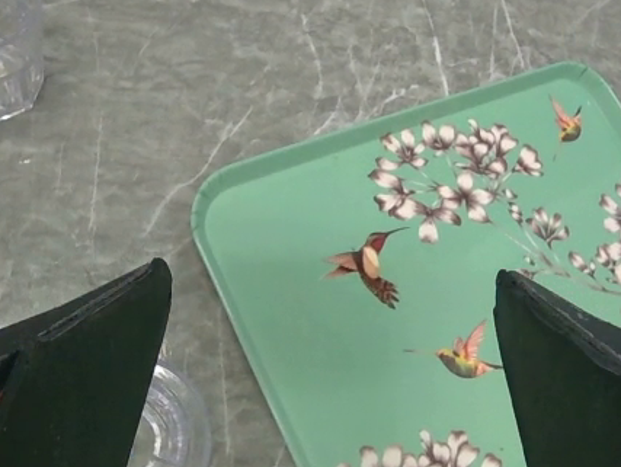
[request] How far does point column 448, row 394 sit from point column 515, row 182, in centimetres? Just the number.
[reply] 20.0
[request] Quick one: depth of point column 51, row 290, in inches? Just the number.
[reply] 14.4
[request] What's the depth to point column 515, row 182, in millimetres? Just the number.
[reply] 494
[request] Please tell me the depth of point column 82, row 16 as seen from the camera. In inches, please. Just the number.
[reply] 17.0
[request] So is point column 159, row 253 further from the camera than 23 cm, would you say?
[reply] Yes
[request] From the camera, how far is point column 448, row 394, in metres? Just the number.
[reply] 0.410
